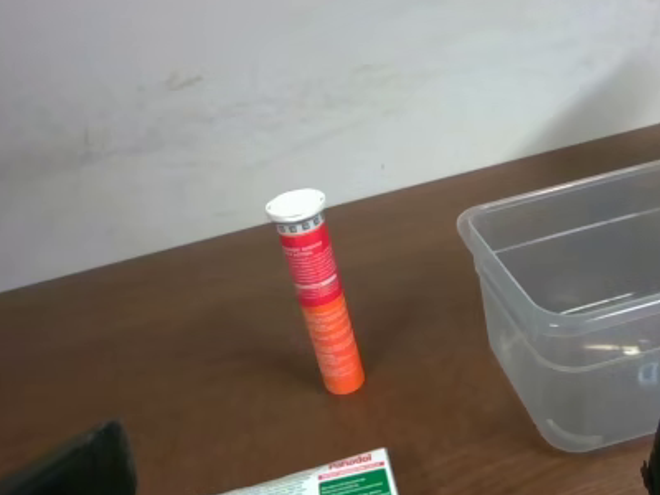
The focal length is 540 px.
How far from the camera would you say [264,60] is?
0.57m

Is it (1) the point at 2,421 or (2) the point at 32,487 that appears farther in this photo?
(1) the point at 2,421

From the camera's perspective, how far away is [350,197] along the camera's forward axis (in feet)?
2.13

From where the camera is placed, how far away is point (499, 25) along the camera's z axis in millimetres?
582

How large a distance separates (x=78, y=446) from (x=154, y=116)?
548 millimetres

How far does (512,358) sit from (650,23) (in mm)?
522

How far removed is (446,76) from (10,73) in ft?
1.45

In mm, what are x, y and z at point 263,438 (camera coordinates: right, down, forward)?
(-42, 121, 344)

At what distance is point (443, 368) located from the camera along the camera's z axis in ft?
1.17

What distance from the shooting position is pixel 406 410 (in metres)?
0.33

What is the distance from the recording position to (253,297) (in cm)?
50.1

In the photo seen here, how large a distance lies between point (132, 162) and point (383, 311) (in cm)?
33.9

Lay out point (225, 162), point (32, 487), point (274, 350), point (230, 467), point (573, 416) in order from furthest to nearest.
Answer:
point (225, 162) → point (274, 350) → point (230, 467) → point (573, 416) → point (32, 487)

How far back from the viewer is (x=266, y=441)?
1.118 ft

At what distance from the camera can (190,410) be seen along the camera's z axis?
38.5 cm

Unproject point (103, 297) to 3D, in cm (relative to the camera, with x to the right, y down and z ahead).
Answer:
(-22.8, 5.1, 57.4)

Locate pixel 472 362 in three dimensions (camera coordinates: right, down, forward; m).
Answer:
(0.097, 0.078, 0.356)

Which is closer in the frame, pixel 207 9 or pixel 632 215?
pixel 632 215

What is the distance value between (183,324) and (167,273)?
4.57 inches

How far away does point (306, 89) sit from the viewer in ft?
1.94

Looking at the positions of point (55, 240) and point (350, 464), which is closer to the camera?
point (350, 464)

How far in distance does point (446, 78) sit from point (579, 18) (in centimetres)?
17.0

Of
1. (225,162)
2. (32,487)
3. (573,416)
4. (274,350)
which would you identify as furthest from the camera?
(225,162)
